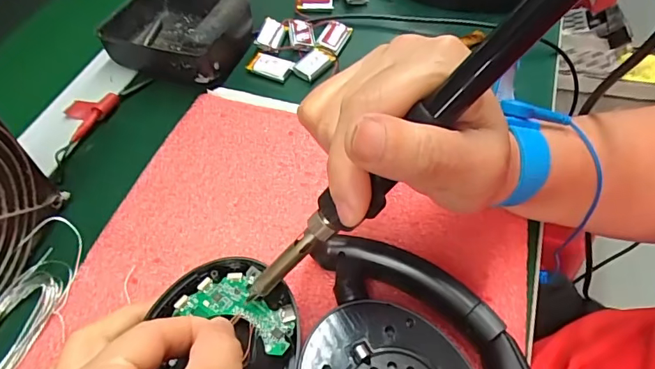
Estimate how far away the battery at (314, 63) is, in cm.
35.4
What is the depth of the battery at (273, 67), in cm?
35.2
